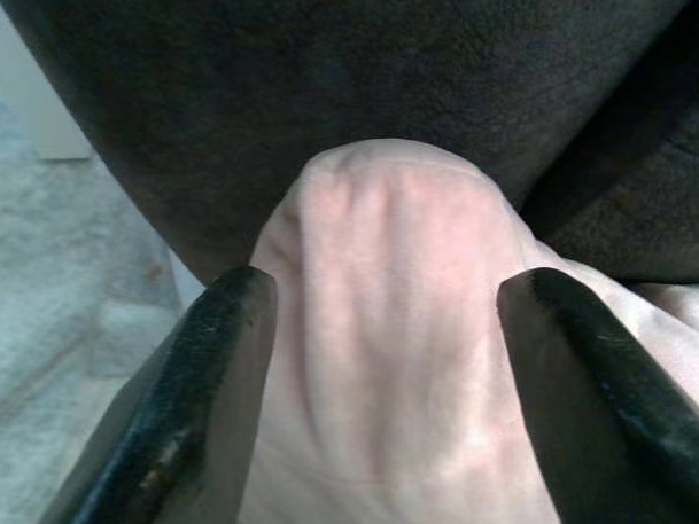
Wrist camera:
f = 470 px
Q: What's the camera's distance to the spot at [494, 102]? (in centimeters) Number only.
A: 16.1
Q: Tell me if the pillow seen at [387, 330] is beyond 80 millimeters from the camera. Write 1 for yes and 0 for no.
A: 1
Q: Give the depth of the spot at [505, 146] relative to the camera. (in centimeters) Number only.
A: 18.1
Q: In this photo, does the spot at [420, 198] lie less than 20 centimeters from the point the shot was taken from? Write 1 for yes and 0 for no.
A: 1
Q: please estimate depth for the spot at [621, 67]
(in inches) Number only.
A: 6.3
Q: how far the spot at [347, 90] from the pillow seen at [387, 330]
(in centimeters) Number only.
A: 8.6
